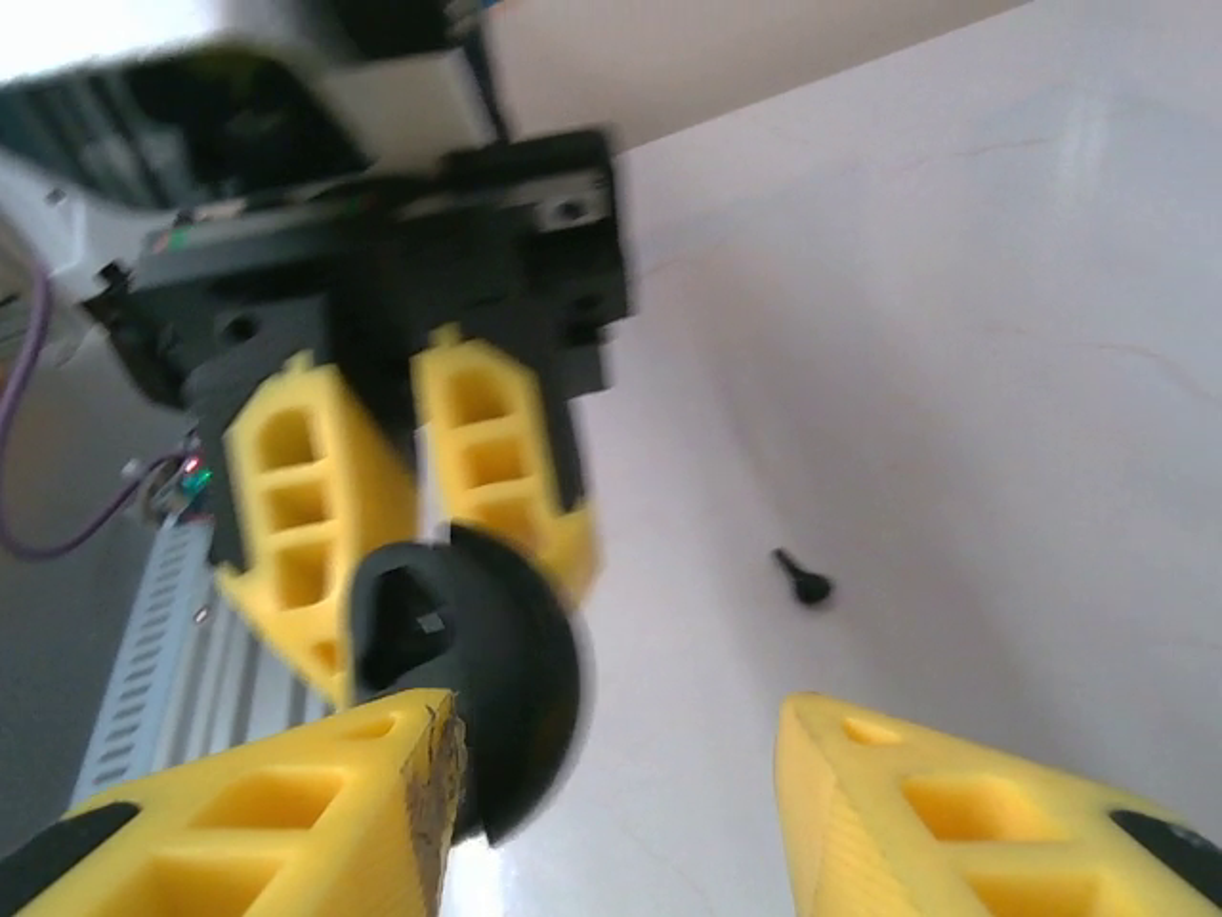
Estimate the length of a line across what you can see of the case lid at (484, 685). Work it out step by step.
Actual size ≈ 4.5 cm
Opposite edges: (384, 549), (554, 780)
Apparent size = √((554 - 384)² + (780 - 549)²) = 287 px
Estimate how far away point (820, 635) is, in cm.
30.0
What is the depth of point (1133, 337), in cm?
35.7
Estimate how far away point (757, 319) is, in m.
0.45
